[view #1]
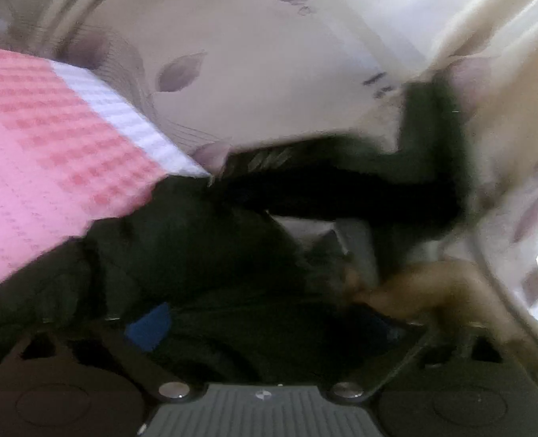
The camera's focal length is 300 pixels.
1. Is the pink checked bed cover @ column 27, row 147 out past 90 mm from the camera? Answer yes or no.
yes
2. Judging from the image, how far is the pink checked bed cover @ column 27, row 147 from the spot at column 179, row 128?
287 mm
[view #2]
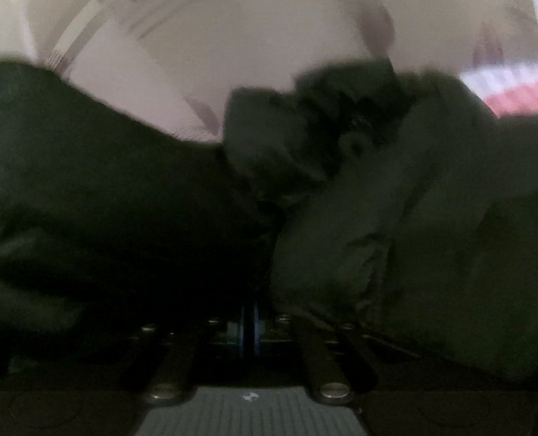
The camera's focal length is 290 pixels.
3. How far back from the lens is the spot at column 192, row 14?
259 mm
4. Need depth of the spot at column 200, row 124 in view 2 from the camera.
402 mm
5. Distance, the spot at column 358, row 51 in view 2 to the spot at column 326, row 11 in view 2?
56 mm
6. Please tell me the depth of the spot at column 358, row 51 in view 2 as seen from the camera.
270 mm
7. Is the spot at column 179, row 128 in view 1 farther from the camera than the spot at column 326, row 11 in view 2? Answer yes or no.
yes
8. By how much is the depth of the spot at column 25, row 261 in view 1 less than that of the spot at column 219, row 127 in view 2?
271 mm
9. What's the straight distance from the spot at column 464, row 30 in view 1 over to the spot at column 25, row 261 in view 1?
562 mm
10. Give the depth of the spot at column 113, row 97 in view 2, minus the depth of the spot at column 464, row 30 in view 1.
107 mm
